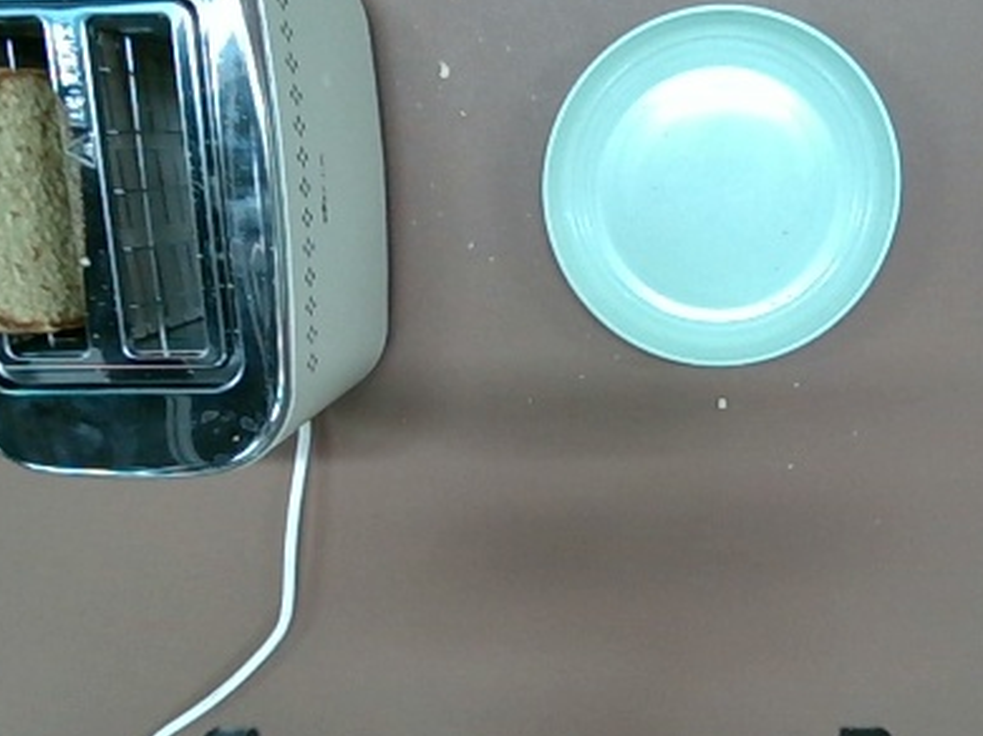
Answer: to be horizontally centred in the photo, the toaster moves right.
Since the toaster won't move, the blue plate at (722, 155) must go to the left in the image to meet it.
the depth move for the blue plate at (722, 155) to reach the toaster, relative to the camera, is closer
